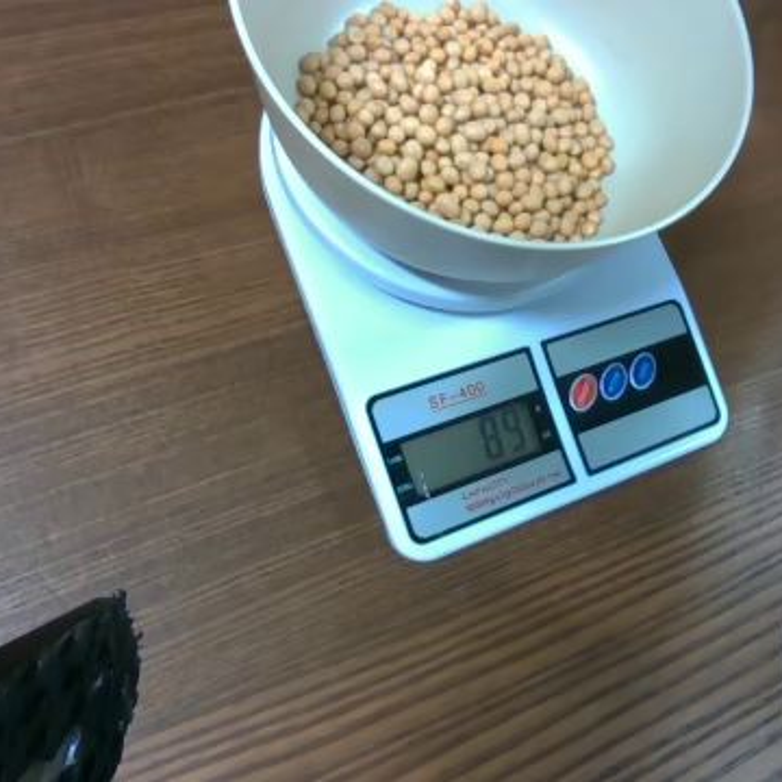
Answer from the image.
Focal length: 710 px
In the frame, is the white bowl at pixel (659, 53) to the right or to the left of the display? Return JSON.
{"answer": "right"}

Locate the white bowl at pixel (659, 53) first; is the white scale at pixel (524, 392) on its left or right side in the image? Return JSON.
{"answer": "left"}

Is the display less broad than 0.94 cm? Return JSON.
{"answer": false}

